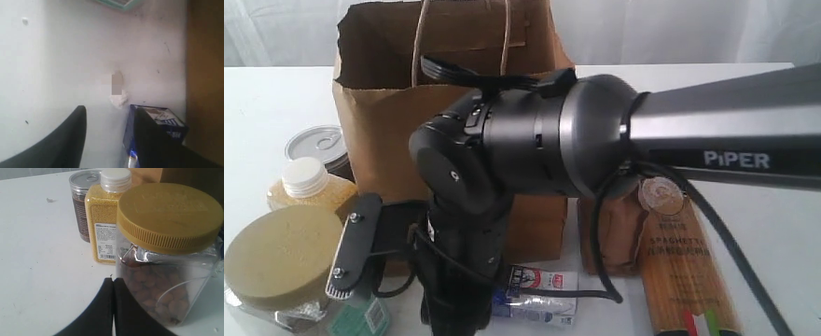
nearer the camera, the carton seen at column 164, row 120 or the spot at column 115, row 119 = carton seen at column 164, row 120
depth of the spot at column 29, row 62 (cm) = 16.5
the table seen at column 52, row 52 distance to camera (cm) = 16.6
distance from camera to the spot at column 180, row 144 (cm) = 7.7
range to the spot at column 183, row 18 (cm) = 17.3
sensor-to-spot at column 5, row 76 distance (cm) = 16.5
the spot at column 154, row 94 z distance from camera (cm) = 18.7
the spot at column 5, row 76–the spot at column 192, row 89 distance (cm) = 18.3
